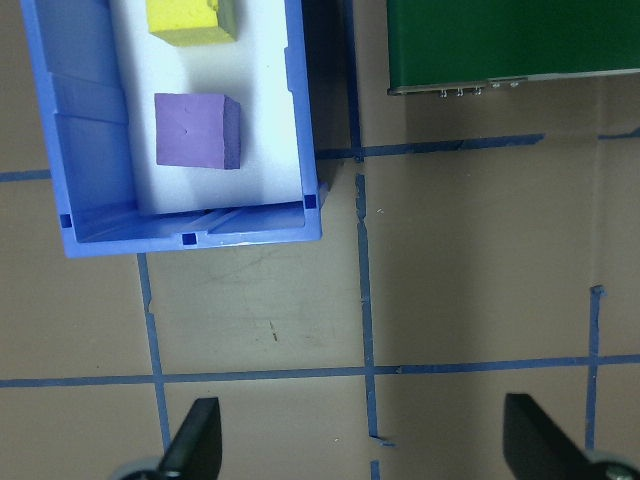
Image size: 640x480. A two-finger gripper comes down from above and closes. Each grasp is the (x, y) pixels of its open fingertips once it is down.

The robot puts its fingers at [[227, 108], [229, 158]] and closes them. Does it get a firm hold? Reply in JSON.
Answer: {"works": false, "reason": "too_narrow"}

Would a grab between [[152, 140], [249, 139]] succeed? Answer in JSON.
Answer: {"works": true}

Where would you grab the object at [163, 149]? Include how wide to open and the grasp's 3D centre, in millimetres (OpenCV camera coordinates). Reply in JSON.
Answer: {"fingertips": [[184, 174], [213, 86]], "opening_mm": 83, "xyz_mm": [-112, -98, 414]}

